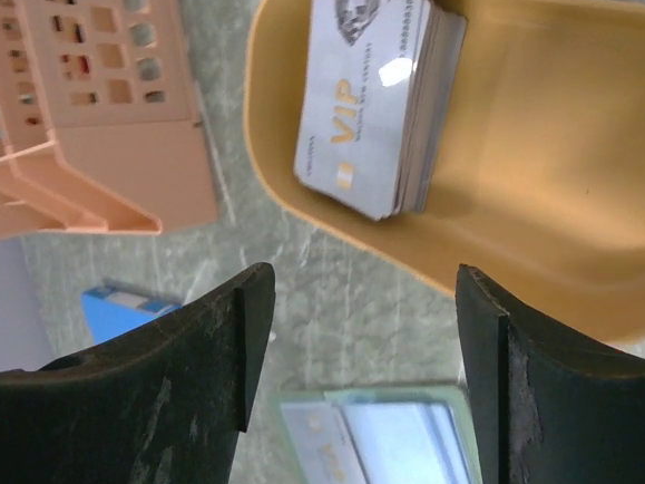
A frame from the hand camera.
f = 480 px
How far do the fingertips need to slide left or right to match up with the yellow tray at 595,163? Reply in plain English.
The left/right displacement of the yellow tray at 595,163 relative to the tool tip is 8.1 centimetres to the right.
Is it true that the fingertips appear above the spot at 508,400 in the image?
Yes.
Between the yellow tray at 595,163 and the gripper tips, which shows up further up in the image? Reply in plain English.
In the image, the yellow tray at 595,163 appears further up.
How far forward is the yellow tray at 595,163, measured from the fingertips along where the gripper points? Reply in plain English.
The yellow tray at 595,163 lies ahead of the gripper tips, along the gripper axis, by 4.4 centimetres.
